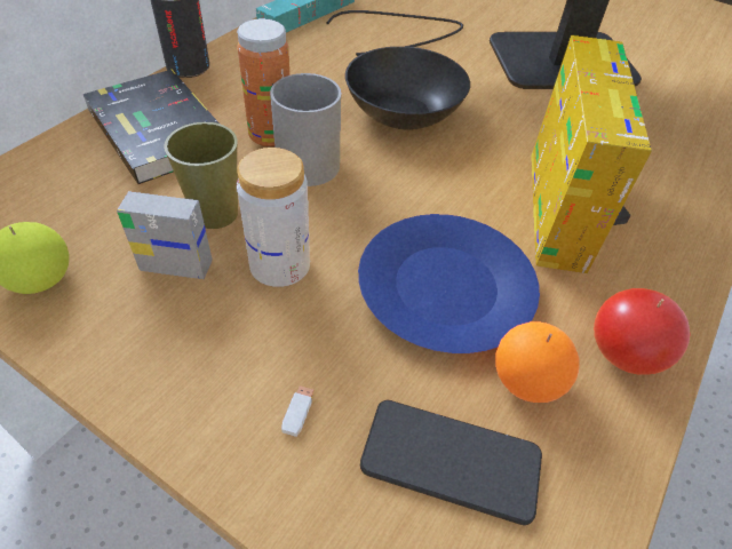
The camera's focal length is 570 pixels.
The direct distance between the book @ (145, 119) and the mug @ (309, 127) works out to 24.8cm.
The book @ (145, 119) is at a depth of 75.1cm.
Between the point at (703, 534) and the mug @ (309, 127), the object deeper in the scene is the point at (703, 534).
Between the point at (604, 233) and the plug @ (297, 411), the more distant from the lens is the point at (604, 233).
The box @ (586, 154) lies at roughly 53.0cm from the camera.
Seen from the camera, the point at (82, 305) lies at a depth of 58.3cm.
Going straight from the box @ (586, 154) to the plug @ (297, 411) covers 35.3cm.
